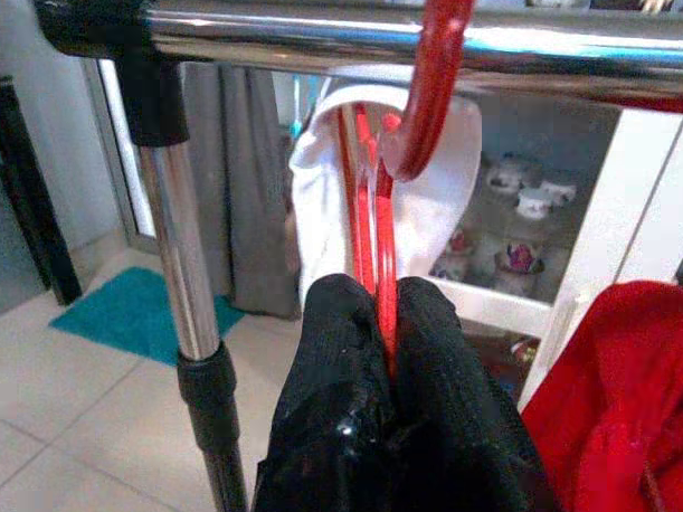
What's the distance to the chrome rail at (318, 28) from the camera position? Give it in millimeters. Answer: 150 millimeters.
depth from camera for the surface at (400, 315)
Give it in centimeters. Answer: 8.2 centimeters.
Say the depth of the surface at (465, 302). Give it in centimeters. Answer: 73.6 centimeters.
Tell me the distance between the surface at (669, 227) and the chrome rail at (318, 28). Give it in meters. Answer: 0.586 meters.
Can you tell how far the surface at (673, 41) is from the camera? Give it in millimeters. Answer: 113 millimeters.
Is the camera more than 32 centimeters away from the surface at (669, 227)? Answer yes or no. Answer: Yes.
